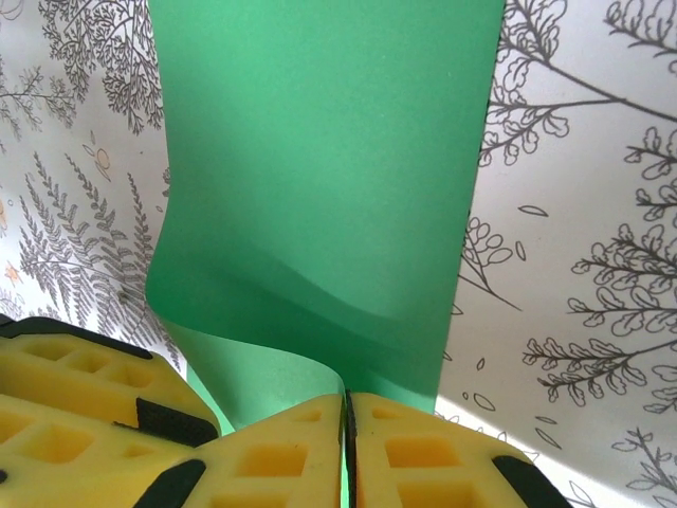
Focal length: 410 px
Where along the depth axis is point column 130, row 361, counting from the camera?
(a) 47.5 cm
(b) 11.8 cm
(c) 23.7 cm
(b) 11.8 cm
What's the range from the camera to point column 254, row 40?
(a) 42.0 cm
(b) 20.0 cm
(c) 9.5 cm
(c) 9.5 cm
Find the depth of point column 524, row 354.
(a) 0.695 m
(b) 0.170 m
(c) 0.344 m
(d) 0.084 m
(d) 0.084 m
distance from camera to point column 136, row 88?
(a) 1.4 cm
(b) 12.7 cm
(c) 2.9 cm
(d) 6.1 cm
(b) 12.7 cm
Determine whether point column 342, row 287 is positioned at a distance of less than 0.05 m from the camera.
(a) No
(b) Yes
(a) No
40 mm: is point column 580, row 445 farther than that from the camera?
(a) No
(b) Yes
(b) Yes
